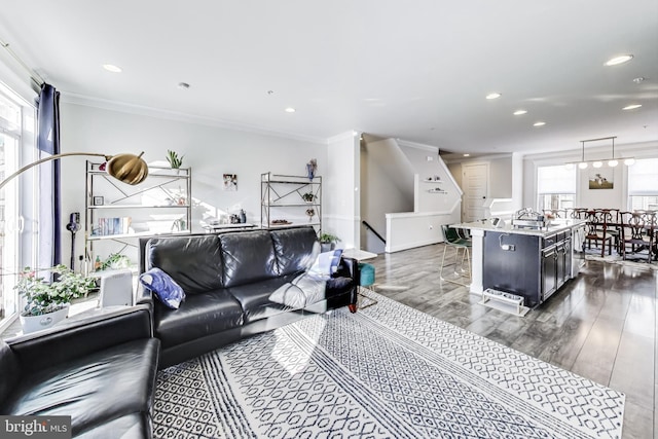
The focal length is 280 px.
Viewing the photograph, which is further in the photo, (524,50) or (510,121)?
(510,121)

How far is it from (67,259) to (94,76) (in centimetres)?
245

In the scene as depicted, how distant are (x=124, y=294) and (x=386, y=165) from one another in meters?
6.49

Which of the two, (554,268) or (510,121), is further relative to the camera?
(510,121)

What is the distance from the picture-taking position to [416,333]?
270 centimetres

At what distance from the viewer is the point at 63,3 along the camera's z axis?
2.03m

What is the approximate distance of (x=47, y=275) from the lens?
10.5ft

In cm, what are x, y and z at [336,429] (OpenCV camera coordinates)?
(4, 120, 161)

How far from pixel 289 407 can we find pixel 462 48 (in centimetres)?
326

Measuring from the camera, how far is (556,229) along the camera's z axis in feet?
11.4

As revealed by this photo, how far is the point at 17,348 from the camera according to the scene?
55.3 inches

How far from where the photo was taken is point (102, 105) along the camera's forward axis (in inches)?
159

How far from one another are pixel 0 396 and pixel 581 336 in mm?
4087

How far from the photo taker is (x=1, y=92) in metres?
2.62

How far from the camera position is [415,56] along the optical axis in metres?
2.73

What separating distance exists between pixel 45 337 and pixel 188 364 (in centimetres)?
100

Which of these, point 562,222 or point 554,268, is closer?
point 554,268

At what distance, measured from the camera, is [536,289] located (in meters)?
3.22

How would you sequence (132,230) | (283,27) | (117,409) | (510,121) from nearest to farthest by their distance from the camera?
1. (117,409)
2. (283,27)
3. (132,230)
4. (510,121)

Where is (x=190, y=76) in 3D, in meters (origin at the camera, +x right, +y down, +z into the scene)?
(-1.59, -1.65, 3.23)

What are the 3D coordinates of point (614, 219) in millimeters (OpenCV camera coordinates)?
(7144, 0, 7012)

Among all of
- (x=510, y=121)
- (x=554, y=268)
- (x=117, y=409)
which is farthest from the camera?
(x=510, y=121)

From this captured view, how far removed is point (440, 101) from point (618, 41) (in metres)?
1.80
